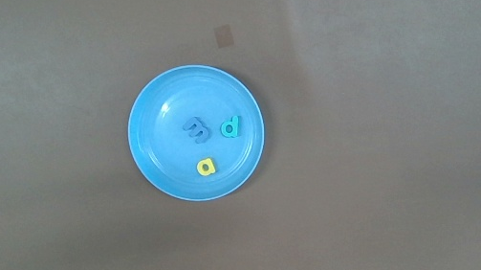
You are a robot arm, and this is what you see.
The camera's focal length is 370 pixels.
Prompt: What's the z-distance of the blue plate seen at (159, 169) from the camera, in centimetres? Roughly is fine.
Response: 56 centimetres

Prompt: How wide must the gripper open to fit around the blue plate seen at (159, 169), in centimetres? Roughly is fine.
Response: 20 centimetres

